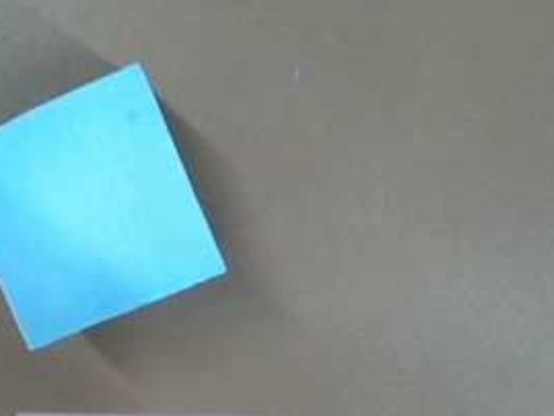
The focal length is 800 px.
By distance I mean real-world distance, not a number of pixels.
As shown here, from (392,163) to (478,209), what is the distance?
34mm

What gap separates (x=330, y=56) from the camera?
27.9 centimetres

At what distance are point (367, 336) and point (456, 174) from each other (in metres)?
0.064

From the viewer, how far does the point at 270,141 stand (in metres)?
0.278

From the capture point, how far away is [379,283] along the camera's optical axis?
284 mm

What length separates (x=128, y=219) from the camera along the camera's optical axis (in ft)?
0.715

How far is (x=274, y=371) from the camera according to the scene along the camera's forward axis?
0.282 metres

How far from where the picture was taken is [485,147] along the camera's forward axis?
0.286 metres

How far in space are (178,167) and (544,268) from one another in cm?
14.4

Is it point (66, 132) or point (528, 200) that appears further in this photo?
point (528, 200)

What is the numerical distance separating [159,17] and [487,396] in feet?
0.574

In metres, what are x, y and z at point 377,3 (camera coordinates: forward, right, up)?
(0.280, 0.032, 0.067)

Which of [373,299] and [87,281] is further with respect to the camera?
[373,299]

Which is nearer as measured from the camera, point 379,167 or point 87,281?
point 87,281

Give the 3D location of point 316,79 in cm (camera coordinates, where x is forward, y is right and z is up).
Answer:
(27.9, 1.2, 4.2)

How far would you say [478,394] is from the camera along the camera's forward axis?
290 millimetres

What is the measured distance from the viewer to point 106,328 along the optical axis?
27.5cm

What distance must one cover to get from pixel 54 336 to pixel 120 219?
0.038m

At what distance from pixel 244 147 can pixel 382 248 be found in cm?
5.9

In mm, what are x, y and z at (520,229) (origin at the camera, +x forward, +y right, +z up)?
(288, 84, -8)

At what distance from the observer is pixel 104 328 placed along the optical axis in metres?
0.275
